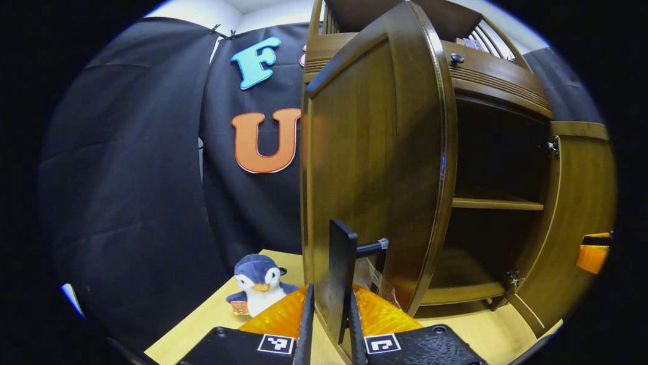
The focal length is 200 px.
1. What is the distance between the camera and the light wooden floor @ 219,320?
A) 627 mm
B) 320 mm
B
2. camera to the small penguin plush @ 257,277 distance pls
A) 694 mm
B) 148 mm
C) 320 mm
C
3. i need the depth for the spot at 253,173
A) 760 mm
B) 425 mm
A
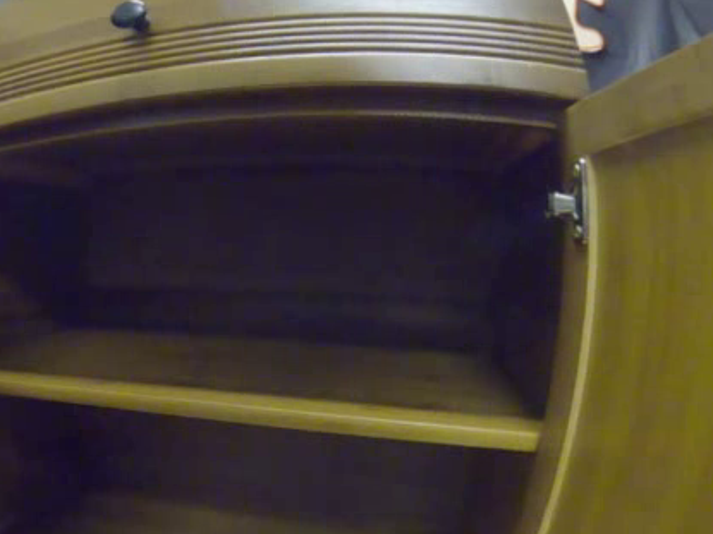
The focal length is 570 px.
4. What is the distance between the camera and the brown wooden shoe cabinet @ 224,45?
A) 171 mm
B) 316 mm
B
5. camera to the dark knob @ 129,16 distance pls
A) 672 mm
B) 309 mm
B
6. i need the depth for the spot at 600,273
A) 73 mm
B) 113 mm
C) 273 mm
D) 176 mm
C
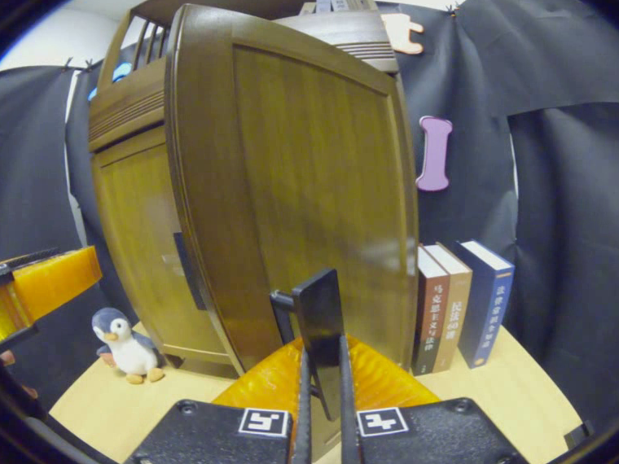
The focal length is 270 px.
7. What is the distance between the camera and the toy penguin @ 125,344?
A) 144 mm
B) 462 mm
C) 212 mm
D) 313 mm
B
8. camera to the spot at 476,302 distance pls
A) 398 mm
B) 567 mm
A
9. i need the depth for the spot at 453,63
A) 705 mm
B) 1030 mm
A
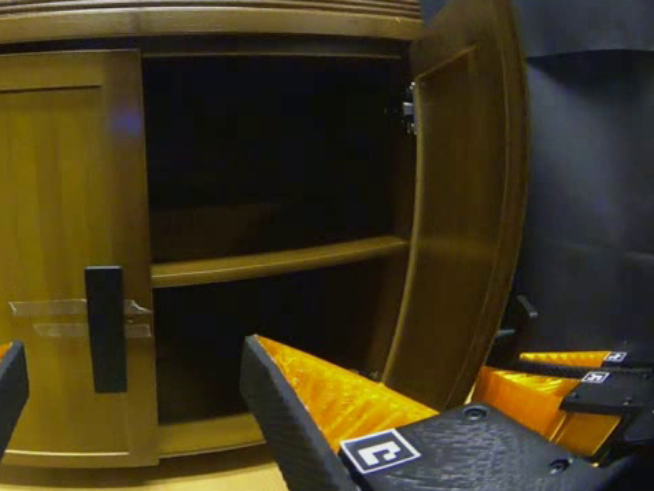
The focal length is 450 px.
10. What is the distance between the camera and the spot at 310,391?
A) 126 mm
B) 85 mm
A
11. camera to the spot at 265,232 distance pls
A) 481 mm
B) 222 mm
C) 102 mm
A
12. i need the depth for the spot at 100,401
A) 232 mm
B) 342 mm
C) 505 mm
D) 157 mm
B
